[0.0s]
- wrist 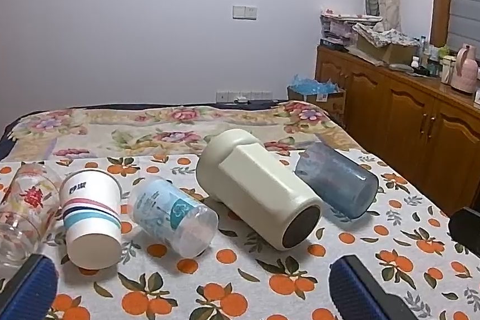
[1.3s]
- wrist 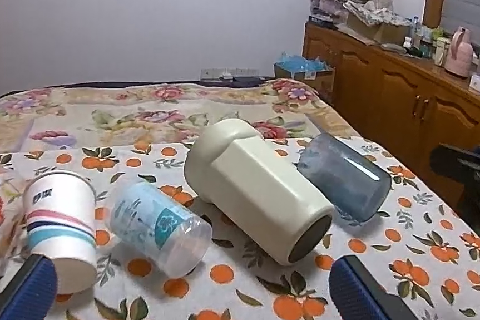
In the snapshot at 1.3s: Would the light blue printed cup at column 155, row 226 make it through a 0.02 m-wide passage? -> No.
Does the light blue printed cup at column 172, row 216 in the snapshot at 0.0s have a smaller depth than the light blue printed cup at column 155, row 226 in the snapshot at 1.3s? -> No.
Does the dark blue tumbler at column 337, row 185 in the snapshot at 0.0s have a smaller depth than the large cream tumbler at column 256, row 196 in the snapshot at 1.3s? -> No.
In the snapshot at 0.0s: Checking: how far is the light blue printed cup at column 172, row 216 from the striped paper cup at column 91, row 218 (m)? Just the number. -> 0.074
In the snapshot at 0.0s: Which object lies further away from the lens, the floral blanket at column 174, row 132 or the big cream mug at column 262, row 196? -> floral blanket
